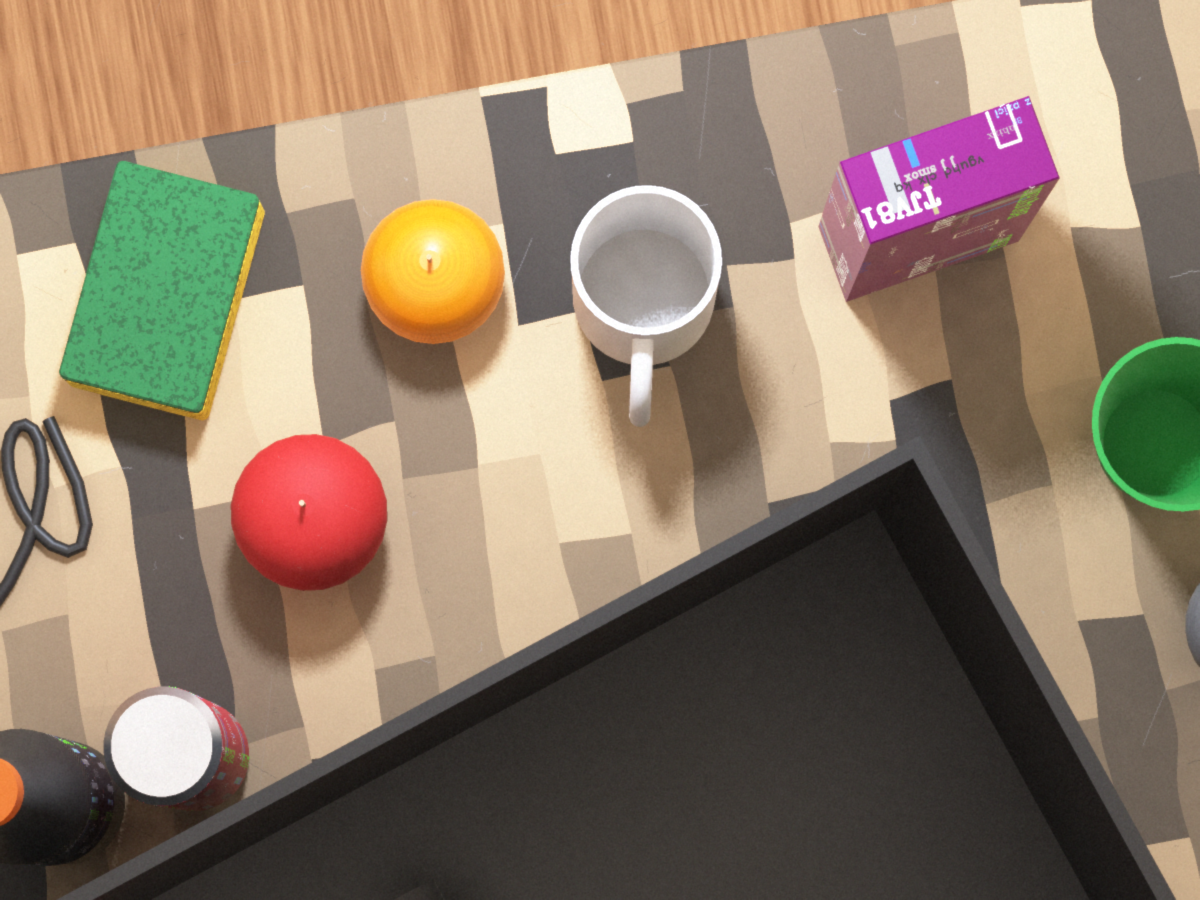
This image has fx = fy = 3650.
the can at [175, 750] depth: 1.6 metres
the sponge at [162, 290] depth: 1.7 metres
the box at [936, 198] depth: 1.6 metres
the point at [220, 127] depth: 2.4 metres
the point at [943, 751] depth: 1.8 metres
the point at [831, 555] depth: 1.8 metres
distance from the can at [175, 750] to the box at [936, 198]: 0.4 metres
